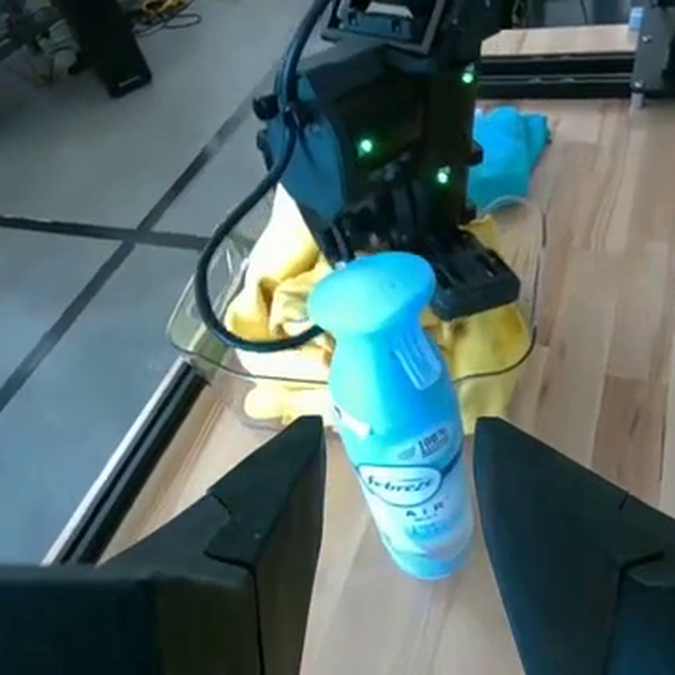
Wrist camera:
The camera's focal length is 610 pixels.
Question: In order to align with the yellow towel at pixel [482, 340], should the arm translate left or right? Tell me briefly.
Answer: Looks like right.

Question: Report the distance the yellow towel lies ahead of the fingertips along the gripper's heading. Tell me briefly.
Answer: That'd be 27.6 centimetres.

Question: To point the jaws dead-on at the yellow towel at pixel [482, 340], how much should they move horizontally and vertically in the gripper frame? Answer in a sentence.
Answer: The gripper should go 7.5 centimetres to the right and 7.8 centimetres down.

